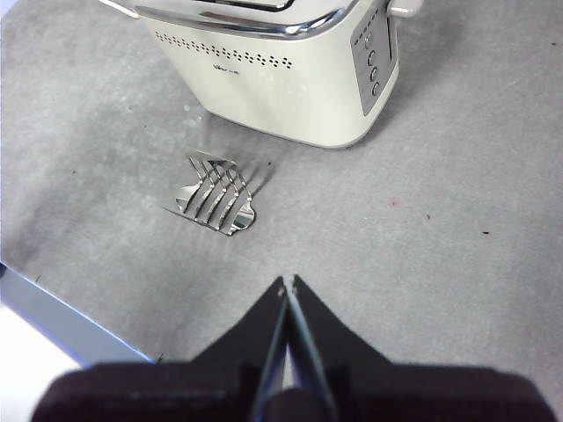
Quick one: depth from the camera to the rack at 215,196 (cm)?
49.4 cm.
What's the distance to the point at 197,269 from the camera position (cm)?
45.6 cm.
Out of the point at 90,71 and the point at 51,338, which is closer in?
The point at 51,338.
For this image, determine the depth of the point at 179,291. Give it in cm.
45.1 cm.
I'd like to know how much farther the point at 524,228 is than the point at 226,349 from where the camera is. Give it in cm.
29.5 cm.
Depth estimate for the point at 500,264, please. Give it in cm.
37.0 cm.
